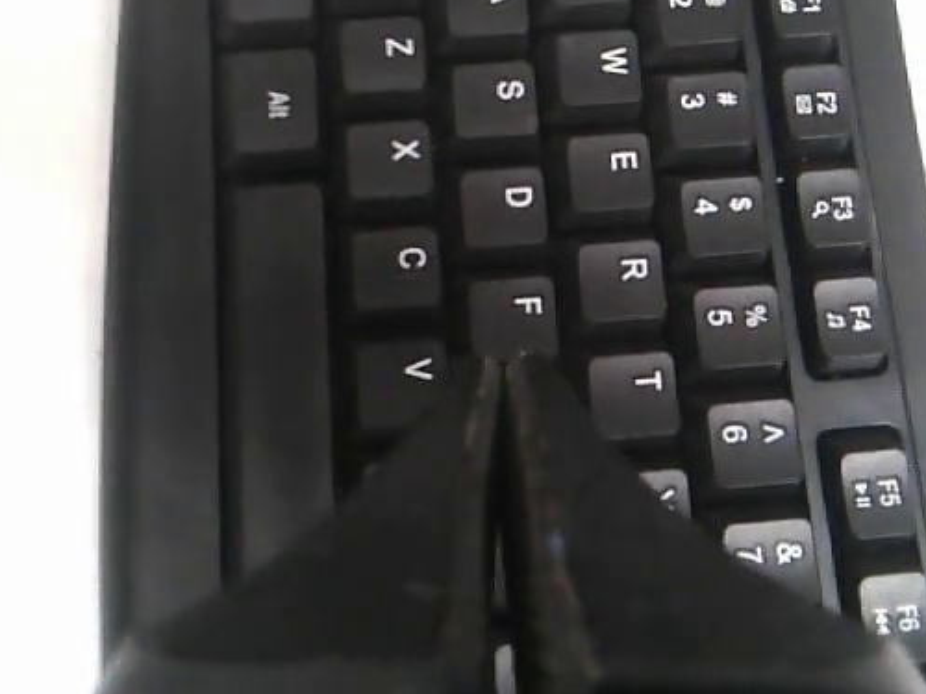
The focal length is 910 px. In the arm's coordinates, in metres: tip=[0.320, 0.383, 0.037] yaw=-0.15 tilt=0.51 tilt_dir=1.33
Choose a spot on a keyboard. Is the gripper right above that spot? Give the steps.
Keyboard: pixel (488, 80)
Going straight down, the gripper lands at: (485, 447)
Error right in the image ≈ -0.001 m
Error up in the image ≈ 0.064 m
Image right, in the arm's axes = (cos(yaw), sin(yaw)) = (cos(-0.15), sin(-0.15)) = (0.989, -0.149)
Image up, in the arm's axes = (-sin(yaw), cos(yaw)) = (0.149, 0.989)
Move = error right · image right + error up · image up = -0.001 · (0.989, -0.149) + 0.064 · (0.149, 0.989) = (0.009, 0.063) m
New position = tip + move = (0.320, 0.383) + (0.009, 0.063) = (0.329, 0.446) m
Length of the move = √(0.009² + 0.063²) = 0.064 m
Lined up (within 0.02 m)? 0.064 ≥ 0.02, so no
